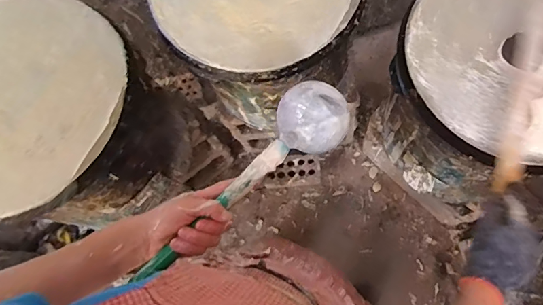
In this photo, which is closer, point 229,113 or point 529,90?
point 529,90

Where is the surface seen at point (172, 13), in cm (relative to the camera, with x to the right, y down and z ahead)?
(-17.0, -24.4, 75.6)

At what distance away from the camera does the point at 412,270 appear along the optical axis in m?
1.385

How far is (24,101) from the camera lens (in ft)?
2.415

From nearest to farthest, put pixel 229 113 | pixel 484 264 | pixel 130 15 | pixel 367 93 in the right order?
1. pixel 484 264
2. pixel 229 113
3. pixel 130 15
4. pixel 367 93

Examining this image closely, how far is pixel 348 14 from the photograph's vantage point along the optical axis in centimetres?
70.8

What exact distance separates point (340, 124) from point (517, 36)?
1.132 ft

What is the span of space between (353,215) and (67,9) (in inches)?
40.94

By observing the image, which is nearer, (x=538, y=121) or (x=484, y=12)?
(x=538, y=121)

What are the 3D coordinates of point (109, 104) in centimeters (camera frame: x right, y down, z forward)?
(-25.4, -7.9, 71.7)

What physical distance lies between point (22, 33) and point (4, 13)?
0.063 m

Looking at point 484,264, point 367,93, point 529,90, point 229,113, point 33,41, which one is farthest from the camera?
point 367,93

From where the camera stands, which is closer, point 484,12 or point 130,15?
point 484,12

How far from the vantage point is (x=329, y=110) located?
572 mm

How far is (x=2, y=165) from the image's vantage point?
2.334 feet

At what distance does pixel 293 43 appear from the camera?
2.376 feet

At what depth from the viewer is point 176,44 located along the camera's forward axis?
0.748 m

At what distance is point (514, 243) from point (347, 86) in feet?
2.191

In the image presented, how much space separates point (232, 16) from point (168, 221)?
0.405 metres

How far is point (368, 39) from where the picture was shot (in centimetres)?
162.4

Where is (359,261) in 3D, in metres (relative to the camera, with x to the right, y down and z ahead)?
(0.295, 0.355, 1.423)

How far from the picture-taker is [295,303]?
382mm

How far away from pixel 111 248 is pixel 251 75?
0.347m
